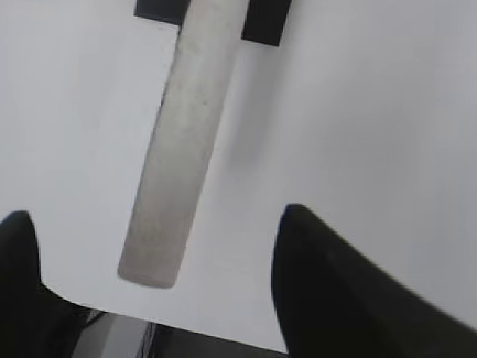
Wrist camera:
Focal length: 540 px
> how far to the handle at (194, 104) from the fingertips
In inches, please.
It's 1.9 inches.
